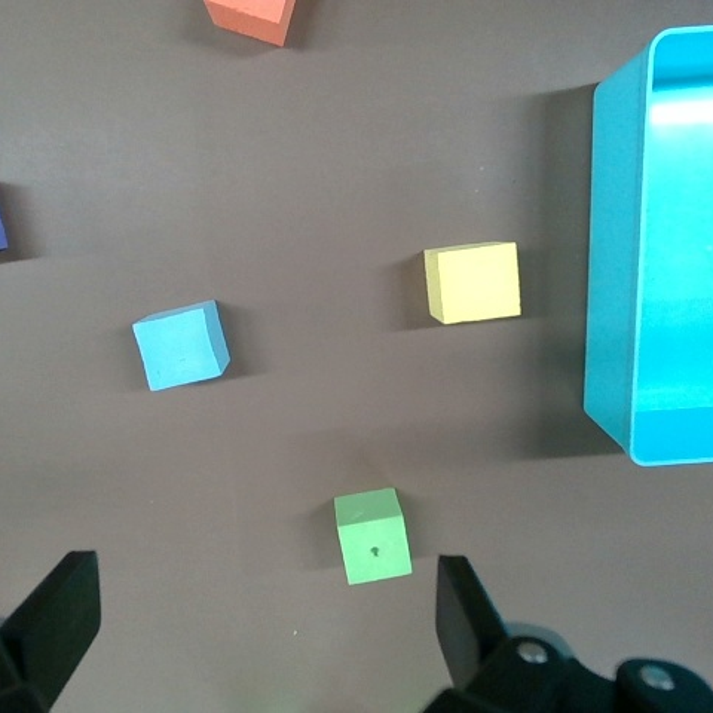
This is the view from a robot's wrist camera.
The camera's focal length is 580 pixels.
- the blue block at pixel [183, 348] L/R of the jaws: Left.
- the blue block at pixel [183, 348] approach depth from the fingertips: 32.4 cm.
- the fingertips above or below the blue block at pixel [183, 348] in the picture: Below.
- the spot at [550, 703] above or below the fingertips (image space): Below.
